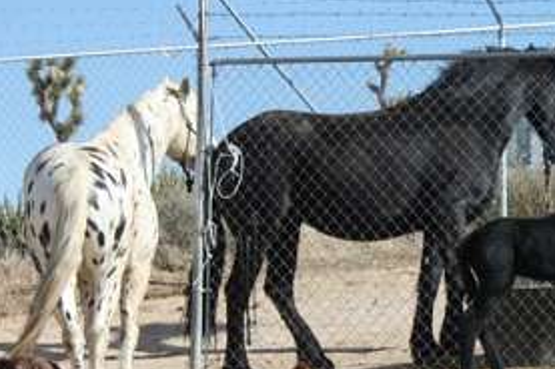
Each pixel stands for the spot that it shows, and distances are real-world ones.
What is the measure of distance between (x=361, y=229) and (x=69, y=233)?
2886 millimetres

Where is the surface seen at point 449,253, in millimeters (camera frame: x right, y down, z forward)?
(1229, 492, 12341)

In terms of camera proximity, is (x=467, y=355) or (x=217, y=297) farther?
(x=217, y=297)

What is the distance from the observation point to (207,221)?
12.3 metres

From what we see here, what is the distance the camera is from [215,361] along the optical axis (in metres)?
13.2

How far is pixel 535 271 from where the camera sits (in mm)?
11015

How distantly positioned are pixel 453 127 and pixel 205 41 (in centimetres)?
201

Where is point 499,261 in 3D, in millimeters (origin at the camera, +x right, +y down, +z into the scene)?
(1404, 486, 10894)

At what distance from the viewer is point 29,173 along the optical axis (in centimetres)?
1101

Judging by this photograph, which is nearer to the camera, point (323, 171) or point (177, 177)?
point (323, 171)

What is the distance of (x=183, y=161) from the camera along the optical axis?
1249cm

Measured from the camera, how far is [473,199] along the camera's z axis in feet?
41.0

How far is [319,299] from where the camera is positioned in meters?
16.2

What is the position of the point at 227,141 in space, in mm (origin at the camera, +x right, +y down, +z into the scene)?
(-353, -304, 12362)

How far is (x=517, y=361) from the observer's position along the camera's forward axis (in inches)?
479

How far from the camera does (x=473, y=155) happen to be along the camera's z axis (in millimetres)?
12508

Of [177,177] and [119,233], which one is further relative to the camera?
[177,177]

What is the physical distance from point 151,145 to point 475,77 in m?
2.46

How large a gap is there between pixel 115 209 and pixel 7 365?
442cm

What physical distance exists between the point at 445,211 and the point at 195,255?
6.11ft

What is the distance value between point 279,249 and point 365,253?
6.36 metres

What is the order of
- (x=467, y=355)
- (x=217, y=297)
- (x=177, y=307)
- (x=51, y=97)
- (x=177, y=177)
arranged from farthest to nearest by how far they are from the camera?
(x=51, y=97) → (x=177, y=177) → (x=177, y=307) → (x=217, y=297) → (x=467, y=355)

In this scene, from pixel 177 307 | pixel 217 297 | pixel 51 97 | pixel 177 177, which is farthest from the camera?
pixel 51 97
